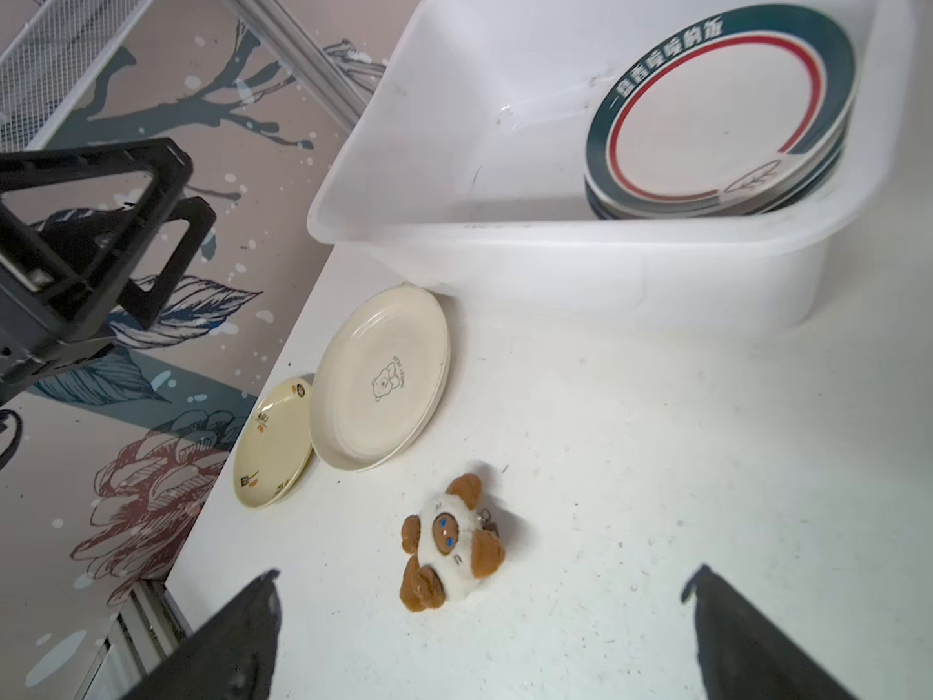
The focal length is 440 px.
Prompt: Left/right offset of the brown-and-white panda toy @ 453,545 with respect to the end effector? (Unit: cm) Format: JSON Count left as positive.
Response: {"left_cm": 2.3}

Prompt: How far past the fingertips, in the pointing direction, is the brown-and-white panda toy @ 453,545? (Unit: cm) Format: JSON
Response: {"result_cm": 16.2}

